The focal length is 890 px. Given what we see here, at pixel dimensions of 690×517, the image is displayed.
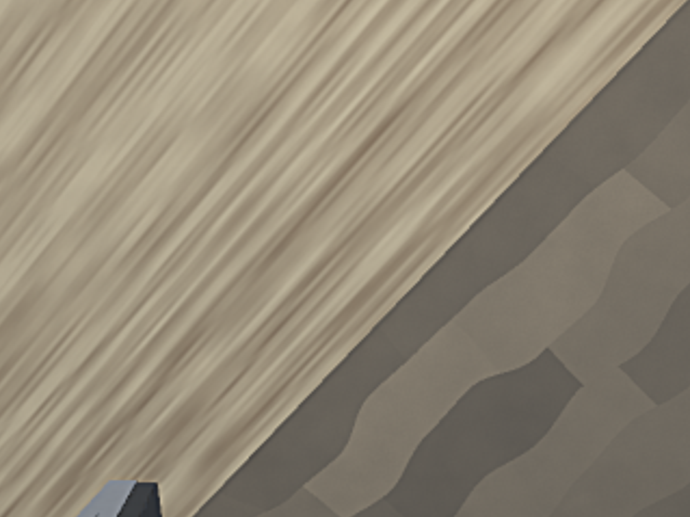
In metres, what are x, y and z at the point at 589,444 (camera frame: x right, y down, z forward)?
(0.101, 0.077, 0.368)

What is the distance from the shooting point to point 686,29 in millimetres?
299

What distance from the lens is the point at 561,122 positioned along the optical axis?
0.316 metres

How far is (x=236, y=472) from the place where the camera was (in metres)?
0.390

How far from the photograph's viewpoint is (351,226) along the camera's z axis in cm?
34.1

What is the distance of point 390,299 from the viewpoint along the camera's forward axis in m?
0.351

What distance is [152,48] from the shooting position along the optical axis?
1.062 feet

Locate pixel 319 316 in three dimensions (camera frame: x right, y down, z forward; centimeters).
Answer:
(-1.0, 2.3, 35.7)

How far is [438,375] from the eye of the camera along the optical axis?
1.190ft

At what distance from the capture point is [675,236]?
0.329 meters

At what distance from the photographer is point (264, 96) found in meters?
0.325

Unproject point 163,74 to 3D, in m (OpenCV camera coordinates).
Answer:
(-0.065, -0.066, 0.327)
